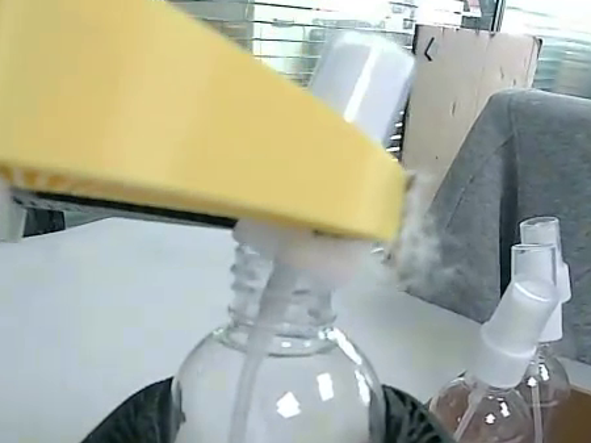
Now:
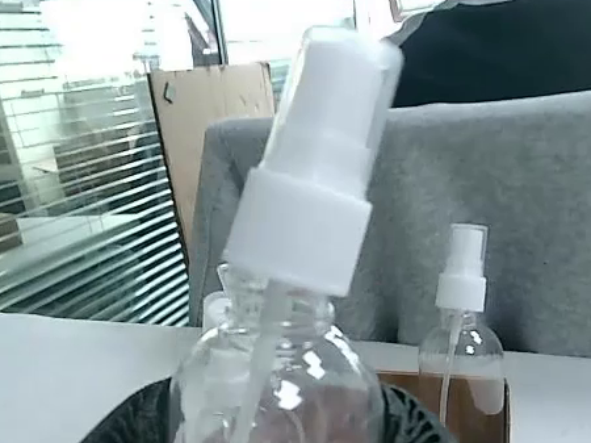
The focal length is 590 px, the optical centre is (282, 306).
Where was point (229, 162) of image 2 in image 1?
[507, 136]
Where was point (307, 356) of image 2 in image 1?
moved
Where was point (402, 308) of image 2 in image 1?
out of view
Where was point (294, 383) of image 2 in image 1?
moved
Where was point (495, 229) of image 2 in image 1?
out of view
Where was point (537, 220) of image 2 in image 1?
out of view
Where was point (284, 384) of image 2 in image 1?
moved
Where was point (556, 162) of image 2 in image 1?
out of view
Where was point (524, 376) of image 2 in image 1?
out of view
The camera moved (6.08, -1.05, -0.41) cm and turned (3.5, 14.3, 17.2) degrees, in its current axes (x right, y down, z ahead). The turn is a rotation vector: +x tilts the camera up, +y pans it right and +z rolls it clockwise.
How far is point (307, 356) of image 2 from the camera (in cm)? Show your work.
Same point in image 1: it moved, so can't triangulate
Depth by eye ≈ 11.0 cm
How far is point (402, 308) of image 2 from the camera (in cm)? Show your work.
Same point in image 1: out of view, so can't triangulate
Depth by eye ≈ 51.9 cm
